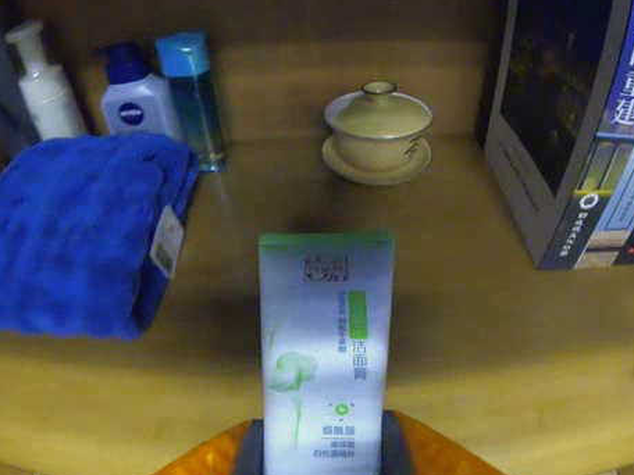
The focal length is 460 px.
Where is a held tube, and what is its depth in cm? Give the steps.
Position in the image: (324, 379)
Opposite edges: (264, 403), (383, 403)
Apparent span = 383 − 264 = 119 px
Real span ≈ 3.4 cm
Distance from the camera = focal length × real span / apparent span = 460 × 3.4 / 119 = 13.1 cm
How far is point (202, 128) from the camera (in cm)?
36.7
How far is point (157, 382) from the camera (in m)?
0.252
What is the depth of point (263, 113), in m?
0.424
